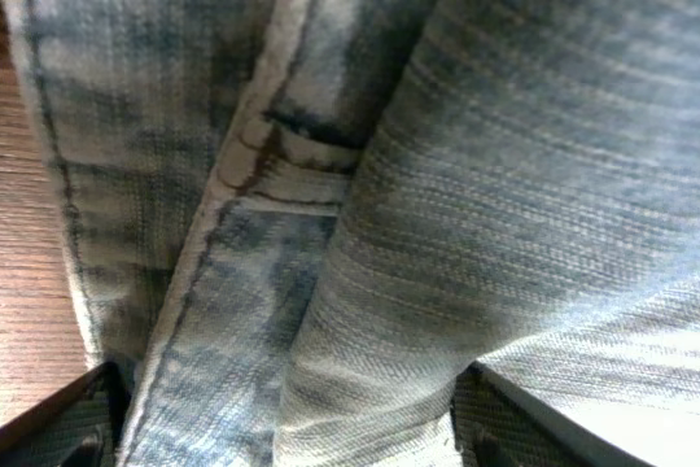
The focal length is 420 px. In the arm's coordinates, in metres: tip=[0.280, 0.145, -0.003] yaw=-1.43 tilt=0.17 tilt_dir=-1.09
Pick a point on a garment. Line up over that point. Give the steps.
Garment: at (283, 284)
Going straight down, the gripper lands at: (287, 383)
Gap right in the picture ≈ -0.002 m
Gap up in the picture ≈ 0.034 m
Picture right, in the arm's axes = (cos(yaw), sin(yaw)) = (cos(-1.43), sin(-1.43)) = (0.140, -0.990)
Picture up, in the arm's axes = (-sin(yaw), cos(yaw)) = (0.990, 0.140)
Move = gap right · picture right + gap up · picture up = -0.002 · (0.140, -0.990) + 0.034 · (0.990, 0.140) = (0.033, 0.007) m
Target = tip + move = (0.280, 0.145) + (0.033, 0.007) = (0.313, 0.152) m
Length of the move = √(0.033² + 0.007²) = 0.034 m
Lined up before the move (within 0.02 m)? 0.034 ≥ 0.02, so no
